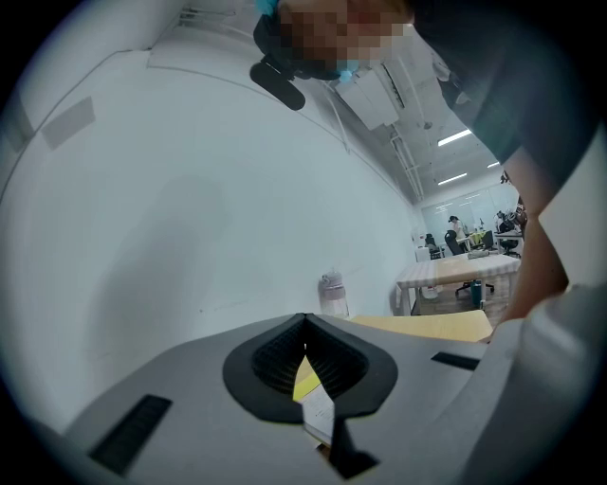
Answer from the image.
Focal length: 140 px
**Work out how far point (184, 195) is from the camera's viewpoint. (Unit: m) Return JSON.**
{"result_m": 0.34}

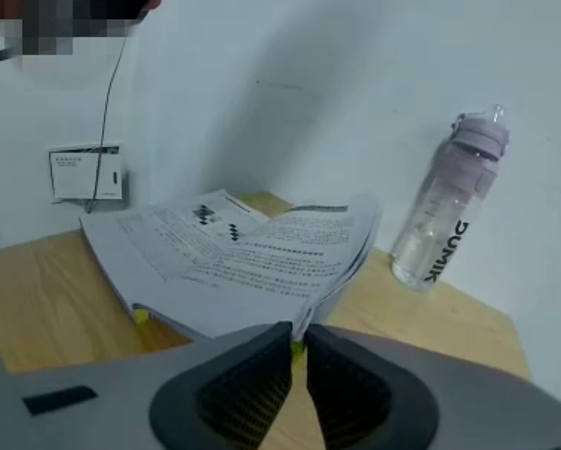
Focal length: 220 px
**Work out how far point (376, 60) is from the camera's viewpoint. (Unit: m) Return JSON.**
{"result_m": 0.33}

